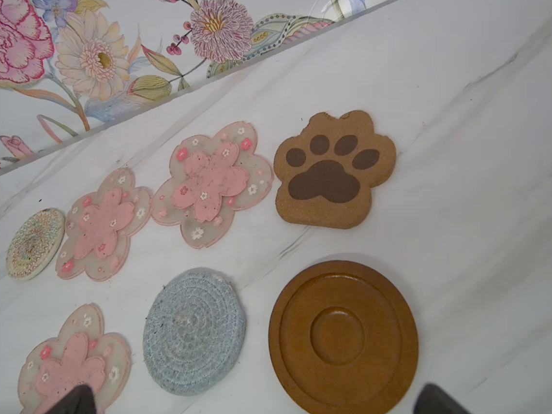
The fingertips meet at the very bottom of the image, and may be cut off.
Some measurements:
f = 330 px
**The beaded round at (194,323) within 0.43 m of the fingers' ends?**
yes

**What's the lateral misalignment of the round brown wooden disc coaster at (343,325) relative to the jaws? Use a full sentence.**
Taken left-right from the claw, the round brown wooden disc coaster is located 0.072 m right.

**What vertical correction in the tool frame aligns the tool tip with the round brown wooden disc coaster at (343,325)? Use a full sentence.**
The gripper's vertical error to the round brown wooden disc coaster at (343,325), expressed in its own frame, is 0.092 m down.

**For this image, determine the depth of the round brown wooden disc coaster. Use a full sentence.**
Relative to the camera, the round brown wooden disc coaster sits at a depth of 0.247 m.

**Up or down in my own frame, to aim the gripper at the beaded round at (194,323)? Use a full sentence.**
For pointing at the beaded round at (194,323), the required vertical shift in the gripper's frame is down.

